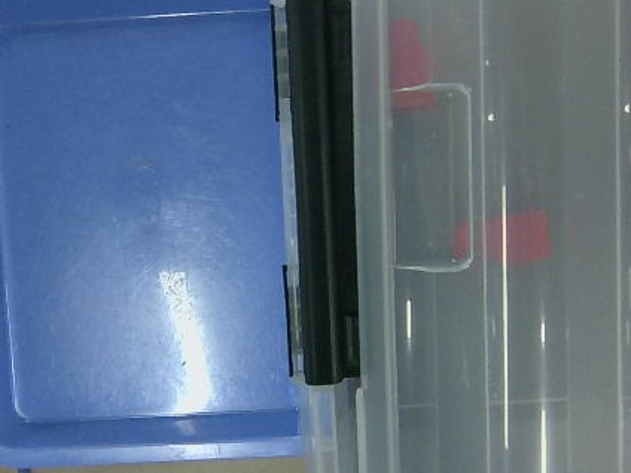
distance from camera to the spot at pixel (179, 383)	48.8 cm
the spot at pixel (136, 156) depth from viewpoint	47.9 cm
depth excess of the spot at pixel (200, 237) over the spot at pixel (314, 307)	17.0 cm
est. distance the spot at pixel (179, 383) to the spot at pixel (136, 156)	16.3 cm
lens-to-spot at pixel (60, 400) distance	48.9 cm
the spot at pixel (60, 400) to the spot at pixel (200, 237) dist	15.5 cm
